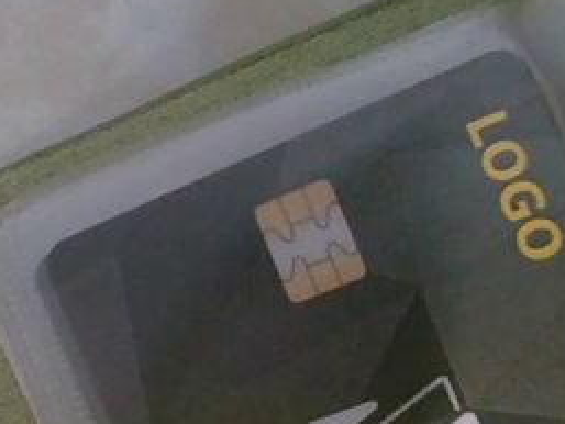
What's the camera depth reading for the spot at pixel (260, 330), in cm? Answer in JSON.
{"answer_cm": 8.5}
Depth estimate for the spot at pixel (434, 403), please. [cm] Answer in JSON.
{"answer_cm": 8.5}
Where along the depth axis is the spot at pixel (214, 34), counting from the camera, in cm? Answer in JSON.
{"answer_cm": 11.5}
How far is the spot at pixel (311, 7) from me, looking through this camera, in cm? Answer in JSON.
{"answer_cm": 12.1}
